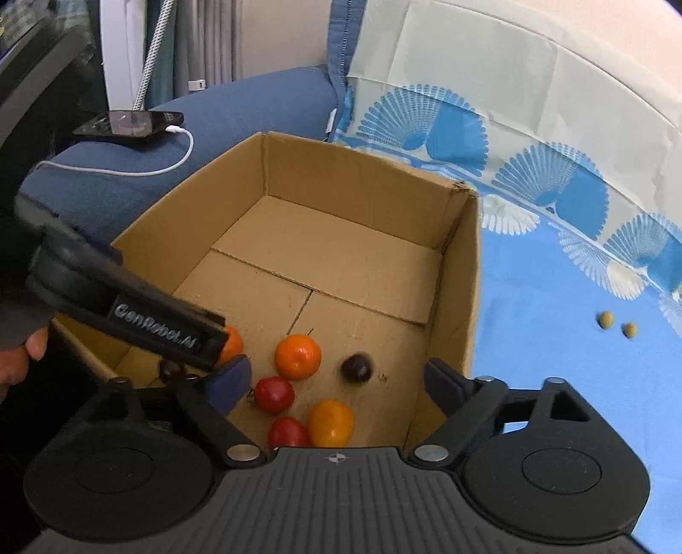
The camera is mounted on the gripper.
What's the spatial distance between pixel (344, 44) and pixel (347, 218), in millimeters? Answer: 443 mm
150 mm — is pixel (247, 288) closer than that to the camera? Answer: nope
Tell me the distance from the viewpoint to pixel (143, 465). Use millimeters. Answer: 46 mm
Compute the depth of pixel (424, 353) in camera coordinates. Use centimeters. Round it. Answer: 30 cm
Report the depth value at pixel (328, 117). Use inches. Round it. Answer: 23 in
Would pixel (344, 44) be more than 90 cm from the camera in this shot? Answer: nope
